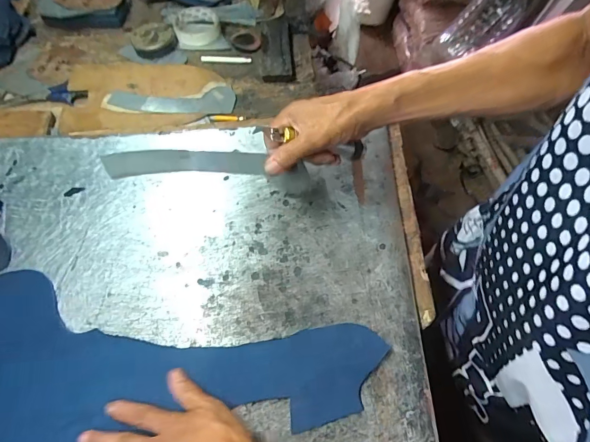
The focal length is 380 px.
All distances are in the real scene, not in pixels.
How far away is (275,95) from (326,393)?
46.4 cm

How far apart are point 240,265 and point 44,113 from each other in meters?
0.43

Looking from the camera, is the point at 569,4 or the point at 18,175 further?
the point at 569,4

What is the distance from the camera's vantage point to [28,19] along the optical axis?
2.471ft

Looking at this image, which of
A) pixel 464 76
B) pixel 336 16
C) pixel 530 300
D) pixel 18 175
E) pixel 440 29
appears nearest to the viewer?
pixel 530 300

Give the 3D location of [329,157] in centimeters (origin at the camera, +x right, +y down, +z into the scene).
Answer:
(4.0, -7.4, 44.0)

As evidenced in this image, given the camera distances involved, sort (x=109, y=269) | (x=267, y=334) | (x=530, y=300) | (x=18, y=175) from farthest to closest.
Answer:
(x=18, y=175) > (x=109, y=269) > (x=267, y=334) > (x=530, y=300)

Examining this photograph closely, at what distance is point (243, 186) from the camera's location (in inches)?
20.40

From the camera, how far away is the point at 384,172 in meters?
0.51

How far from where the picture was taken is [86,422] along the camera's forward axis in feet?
1.28

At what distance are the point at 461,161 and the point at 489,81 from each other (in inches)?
55.08

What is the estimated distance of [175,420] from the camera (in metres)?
0.37

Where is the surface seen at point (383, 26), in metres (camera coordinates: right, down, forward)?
(0.484, -1.068, 2.079)

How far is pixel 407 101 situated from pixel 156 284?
0.36 meters

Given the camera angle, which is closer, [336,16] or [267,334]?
[267,334]

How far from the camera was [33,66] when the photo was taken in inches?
26.19

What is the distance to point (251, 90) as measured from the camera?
64.4 centimetres

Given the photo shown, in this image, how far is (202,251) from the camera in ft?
1.58

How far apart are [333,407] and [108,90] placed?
0.59 metres

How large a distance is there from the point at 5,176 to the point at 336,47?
837mm

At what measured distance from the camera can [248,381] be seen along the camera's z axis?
1.309 feet

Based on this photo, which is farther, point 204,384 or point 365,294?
point 365,294

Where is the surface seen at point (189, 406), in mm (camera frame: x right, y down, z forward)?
(-104, 184, 374)
